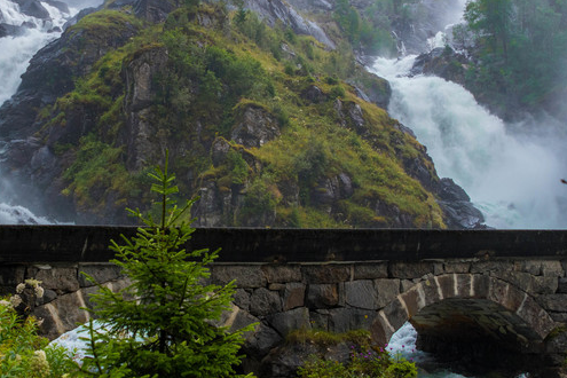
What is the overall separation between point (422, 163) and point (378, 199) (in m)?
7.37

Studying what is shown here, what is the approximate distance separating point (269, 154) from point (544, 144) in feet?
91.5

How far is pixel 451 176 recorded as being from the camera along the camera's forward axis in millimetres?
42316

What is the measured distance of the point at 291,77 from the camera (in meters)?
39.6

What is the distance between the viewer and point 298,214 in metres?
29.7

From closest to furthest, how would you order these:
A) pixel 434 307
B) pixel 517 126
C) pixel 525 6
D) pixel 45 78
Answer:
pixel 434 307, pixel 45 78, pixel 517 126, pixel 525 6

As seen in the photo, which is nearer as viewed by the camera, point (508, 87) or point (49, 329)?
point (49, 329)

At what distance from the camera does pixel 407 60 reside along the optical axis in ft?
211

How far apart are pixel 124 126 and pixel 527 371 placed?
27484 millimetres

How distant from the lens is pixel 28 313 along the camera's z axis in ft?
22.2

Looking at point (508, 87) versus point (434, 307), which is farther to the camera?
point (508, 87)

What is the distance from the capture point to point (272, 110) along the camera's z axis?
111 ft

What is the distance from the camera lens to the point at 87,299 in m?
7.27

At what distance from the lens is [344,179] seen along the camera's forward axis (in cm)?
3236

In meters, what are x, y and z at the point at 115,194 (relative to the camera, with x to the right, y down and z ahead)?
(-9.19, 0.27, 32.07)

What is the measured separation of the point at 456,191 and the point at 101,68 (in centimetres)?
2407

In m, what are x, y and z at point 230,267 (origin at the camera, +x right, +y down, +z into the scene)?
(-0.74, 1.08, 8.32)

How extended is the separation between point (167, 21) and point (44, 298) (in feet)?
113

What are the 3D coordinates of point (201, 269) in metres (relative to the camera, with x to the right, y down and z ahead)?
(-0.51, 0.49, 3.67)

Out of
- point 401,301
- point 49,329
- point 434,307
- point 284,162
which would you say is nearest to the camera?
point 49,329

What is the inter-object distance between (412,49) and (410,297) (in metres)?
72.1

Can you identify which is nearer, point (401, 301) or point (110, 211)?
point (401, 301)

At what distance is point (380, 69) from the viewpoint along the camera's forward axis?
60.7 metres
